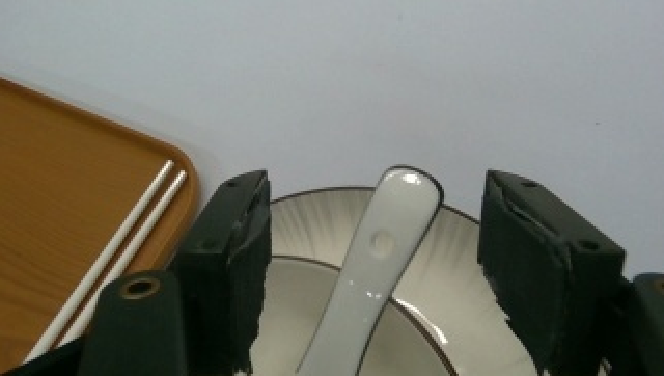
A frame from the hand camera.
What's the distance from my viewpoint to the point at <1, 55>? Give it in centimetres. It's 34.2 cm away.
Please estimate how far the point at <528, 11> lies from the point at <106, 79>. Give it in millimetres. They're about 270 mm apart.
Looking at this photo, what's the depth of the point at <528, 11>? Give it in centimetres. Somewhere near 25.5 cm.
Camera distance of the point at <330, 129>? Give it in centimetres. It's roughly 24.4 cm from the lens.
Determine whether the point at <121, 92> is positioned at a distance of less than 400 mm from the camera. yes
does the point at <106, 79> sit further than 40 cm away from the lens no
